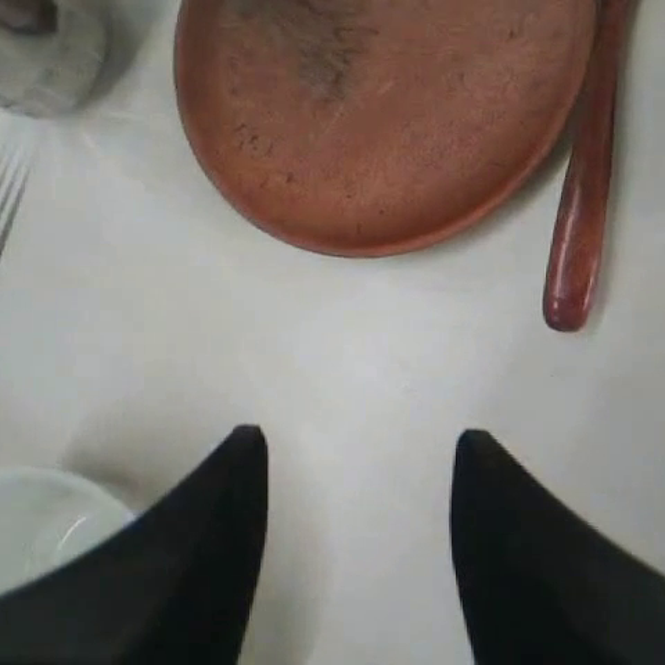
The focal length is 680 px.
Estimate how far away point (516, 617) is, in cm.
8.2
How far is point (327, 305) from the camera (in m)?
0.260
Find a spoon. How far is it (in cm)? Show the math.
Location: (586, 182)
Opposite edges: (569, 161), (613, 168)
Size in the image = √((613 − 569)² + (168 − 161)²) = 45 px
True size ≈ 1.4 cm
Depth = focal length × true size ÷ size in the image = 680 × 1.4 ÷ 45 = 21.2 cm
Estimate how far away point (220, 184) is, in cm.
24.9
